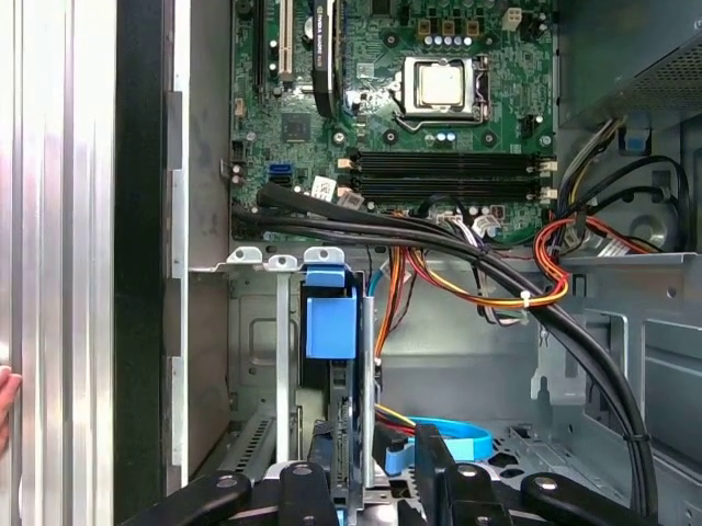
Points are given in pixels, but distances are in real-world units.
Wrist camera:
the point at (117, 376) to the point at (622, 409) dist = 23 cm
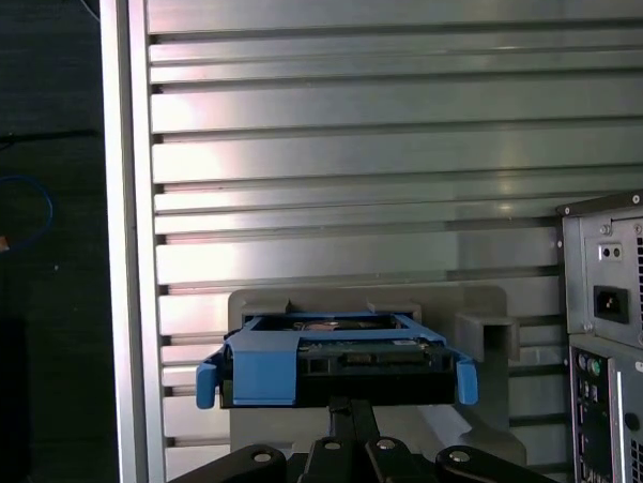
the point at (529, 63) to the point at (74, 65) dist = 124 cm
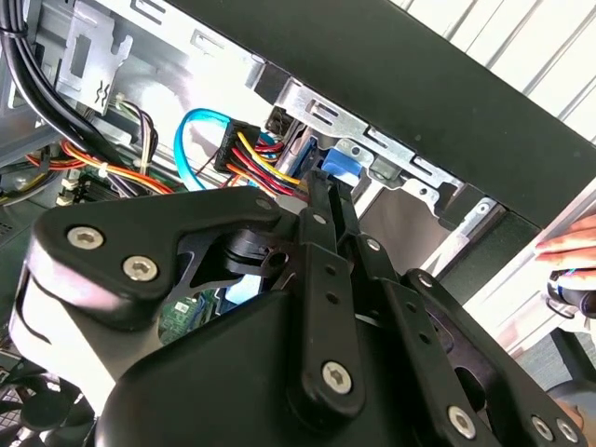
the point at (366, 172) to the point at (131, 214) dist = 11 cm
